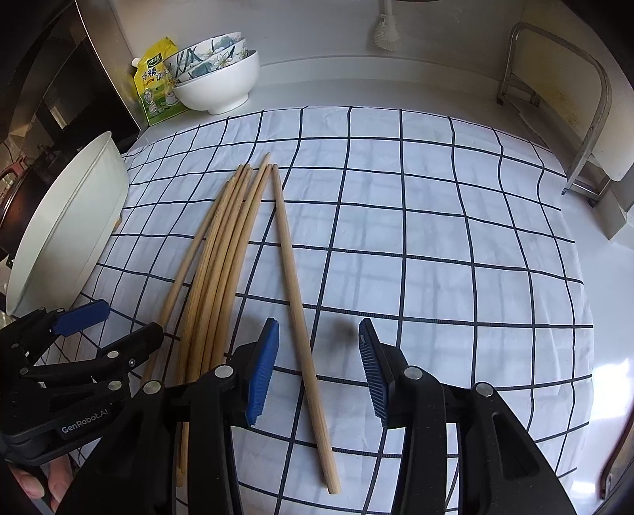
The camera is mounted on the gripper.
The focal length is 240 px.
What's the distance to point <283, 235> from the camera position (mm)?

The camera is 162 mm from point <283, 235>.

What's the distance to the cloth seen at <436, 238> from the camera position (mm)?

The camera is 148 mm from the cloth seen at <436, 238>.

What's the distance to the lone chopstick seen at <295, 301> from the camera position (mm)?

The camera is 140 mm from the lone chopstick seen at <295, 301>.

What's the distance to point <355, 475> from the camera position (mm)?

The camera is 93 mm from point <355, 475>.

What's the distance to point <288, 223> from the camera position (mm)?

The camera is 170 mm from point <288, 223>.

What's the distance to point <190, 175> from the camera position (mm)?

The camera is 217 mm from point <190, 175>.

